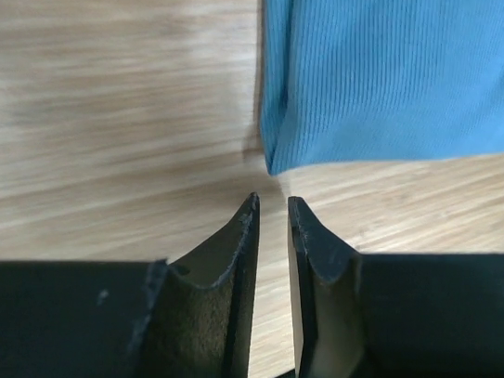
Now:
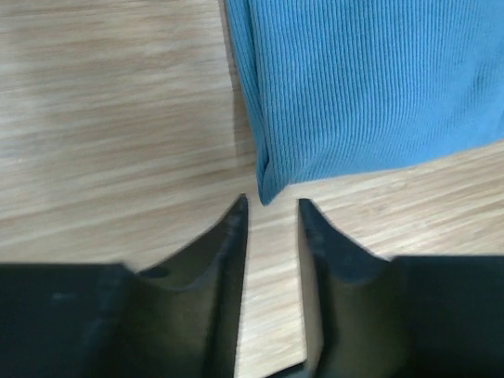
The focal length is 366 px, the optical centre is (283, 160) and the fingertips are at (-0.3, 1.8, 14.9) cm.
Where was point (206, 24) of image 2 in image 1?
out of view
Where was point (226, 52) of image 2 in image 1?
[257, 20]
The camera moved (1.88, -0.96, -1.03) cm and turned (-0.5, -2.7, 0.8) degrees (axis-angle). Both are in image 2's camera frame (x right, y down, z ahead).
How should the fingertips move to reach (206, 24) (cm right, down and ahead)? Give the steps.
Same point in image 1: out of view, so can't triangulate
Depth ≈ 13.4 cm
Right of the camera = (x - centre x) · depth / focal length = (206 - 283) · 13.4 / 366 = -2.8 cm
Down from the camera = (y - centre y) · depth / focal length = (24 - 160) · 13.4 / 366 = -5.0 cm
Offset = (right, down, depth) - fingertips = (-2.8, -5.0, 13.4) - (-0.3, 1.8, 14.9) = (-2.5, -6.8, -1.5) cm
Between the fingers? no
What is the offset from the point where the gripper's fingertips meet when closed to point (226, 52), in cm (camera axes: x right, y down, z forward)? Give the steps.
Same point in image 1: (257, 20)
Lens distortion: small
With the camera's turn undone = (257, 20) rotated by (0.5, 2.7, -0.8) degrees = (272, 17)
Shift in x = 272 - 226 = 46 px
Pixels from centre = 272 - 283 = -11 px
Depth = (focal length · move right - pixels from centre · move ahead) / shift = (366 · 1.88 - (-11) · (-1.03)) / 46 = (688.08 - 11.33) / 46 = 676.75 / 46 = 14.7 cm
Right of the camera = (x - centre x) · depth / focal length = (226 - 283) · 14.7 / 366 = -2.3 cm
Down from the camera = (y - centre y) · depth / focal length = (52 - 160) · 14.7 / 366 = -4.3 cm
Offset = (right, down, depth) - fingertips = (-2.3, -4.3, 14.7) - (-0.3, 1.8, 14.9) = (-2.0, -6.1, -0.2) cm
Between the fingers? no
